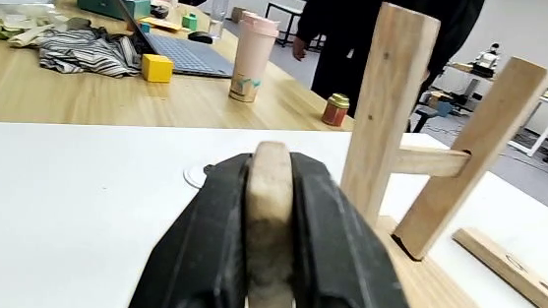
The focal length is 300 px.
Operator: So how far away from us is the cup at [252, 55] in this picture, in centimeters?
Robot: ~62.4 cm
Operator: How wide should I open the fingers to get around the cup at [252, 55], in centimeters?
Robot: ~6.7 cm
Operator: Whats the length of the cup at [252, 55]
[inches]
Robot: ~7.2 in
